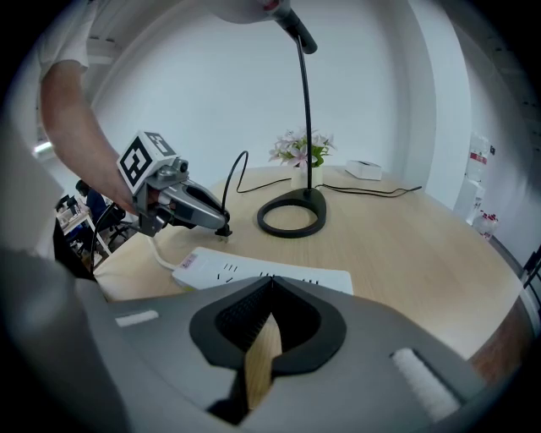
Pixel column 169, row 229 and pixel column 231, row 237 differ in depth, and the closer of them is pixel column 231, row 237.
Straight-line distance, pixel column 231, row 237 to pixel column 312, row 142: 31 cm.
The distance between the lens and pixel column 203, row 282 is 12 cm.
